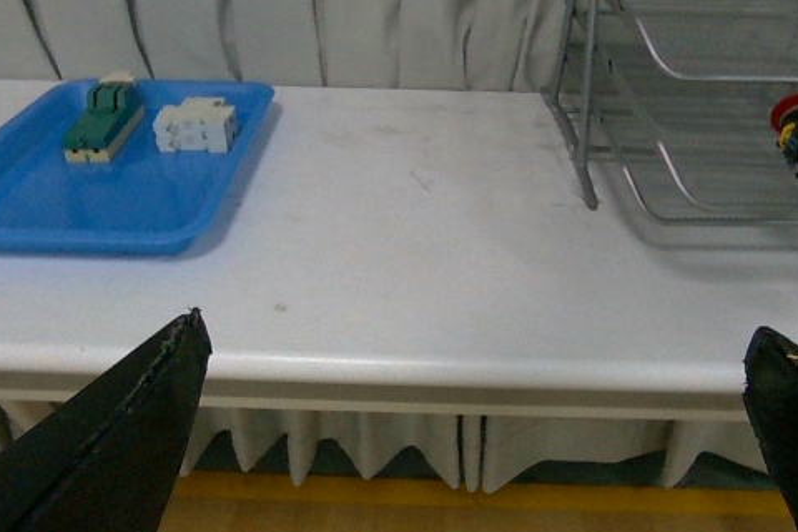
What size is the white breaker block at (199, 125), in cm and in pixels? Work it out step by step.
True size ≈ 8.4 cm
Edge pixels: (153, 125), (236, 125)
Size in pixels = 236 - 153 = 83 px
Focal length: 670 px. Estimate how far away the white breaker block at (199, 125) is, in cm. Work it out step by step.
Distance = focal length · true size / size in pixels = 670 · 8.4 / 83 = 67.8 cm
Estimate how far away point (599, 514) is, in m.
1.165
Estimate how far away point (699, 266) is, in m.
0.543
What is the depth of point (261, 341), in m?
0.463
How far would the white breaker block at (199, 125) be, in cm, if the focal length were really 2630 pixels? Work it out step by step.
Distance = focal length · true size / size in pixels = 2630 · 8.4 / 83 = 266.2 cm
